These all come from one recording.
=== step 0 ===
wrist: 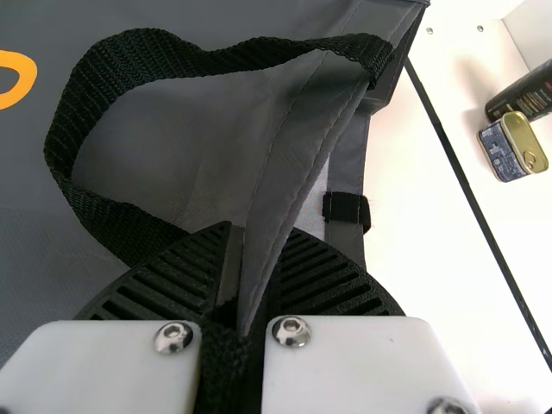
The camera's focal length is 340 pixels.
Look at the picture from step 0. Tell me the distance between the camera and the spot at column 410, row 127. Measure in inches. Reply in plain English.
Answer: 18.5 inches from the camera.
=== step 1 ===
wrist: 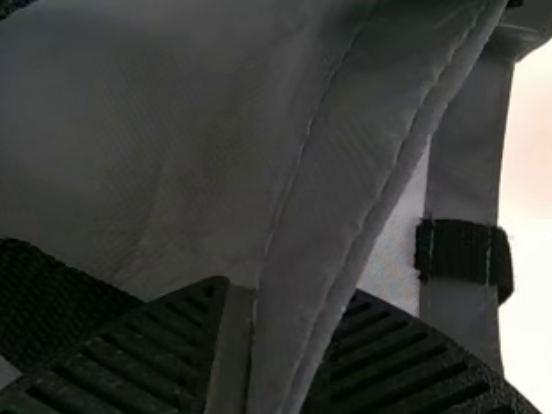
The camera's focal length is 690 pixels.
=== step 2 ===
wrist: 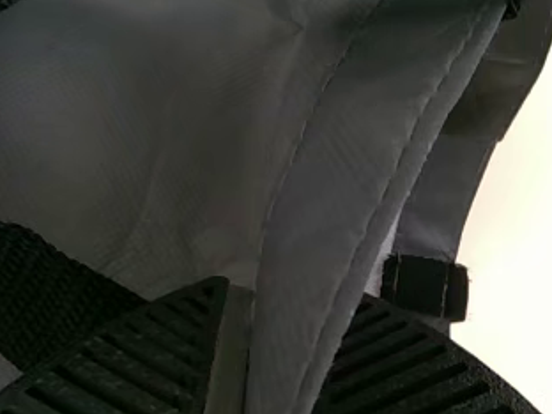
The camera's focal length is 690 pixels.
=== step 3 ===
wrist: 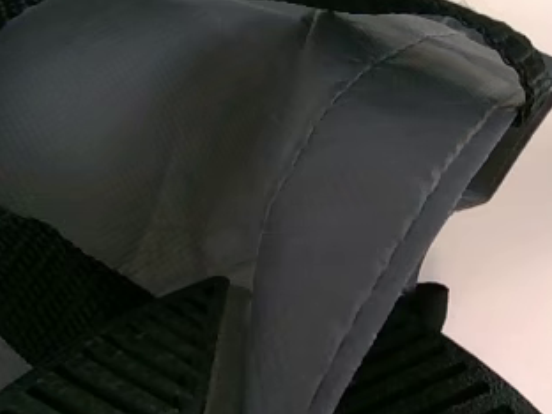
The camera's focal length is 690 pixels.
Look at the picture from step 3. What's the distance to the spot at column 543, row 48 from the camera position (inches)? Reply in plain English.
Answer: The camera is 18.3 inches from the spot at column 543, row 48.
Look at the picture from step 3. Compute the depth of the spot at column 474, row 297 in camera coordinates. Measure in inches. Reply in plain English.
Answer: About 15.2 inches.
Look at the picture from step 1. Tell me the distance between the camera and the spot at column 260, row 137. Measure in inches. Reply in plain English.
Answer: Around 8.6 inches.
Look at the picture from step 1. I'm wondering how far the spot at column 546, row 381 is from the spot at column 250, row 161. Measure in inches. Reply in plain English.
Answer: That's roughly 10.1 inches.
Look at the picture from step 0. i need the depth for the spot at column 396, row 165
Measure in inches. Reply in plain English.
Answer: 17.4 inches from the camera.
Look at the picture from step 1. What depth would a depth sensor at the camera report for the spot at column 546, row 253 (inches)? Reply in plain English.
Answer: I'd say 16.1 inches.
